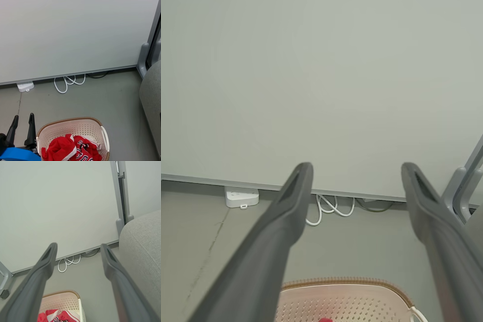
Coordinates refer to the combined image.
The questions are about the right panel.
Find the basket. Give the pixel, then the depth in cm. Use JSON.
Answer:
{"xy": [347, 302], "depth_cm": 49.5}

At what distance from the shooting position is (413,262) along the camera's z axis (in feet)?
2.340

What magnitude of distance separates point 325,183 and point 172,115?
442mm

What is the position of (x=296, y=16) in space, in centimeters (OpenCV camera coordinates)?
(-5.7, -31.4, 52.7)

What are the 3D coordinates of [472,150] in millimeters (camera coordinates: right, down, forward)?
(501, -33, 737)

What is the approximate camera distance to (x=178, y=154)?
2.334ft

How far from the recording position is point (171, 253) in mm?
638

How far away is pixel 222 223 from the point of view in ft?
2.406

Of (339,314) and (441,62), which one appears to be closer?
(339,314)

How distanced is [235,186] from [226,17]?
45.1 centimetres

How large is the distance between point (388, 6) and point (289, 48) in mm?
245

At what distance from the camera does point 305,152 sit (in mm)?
717

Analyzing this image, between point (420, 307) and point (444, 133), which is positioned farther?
point (444, 133)

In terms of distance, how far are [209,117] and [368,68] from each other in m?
0.415

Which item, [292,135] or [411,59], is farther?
[292,135]

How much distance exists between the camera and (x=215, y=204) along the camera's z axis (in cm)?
78.9

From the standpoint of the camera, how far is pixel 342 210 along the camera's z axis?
0.850 m

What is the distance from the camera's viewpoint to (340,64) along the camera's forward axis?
1.907 ft
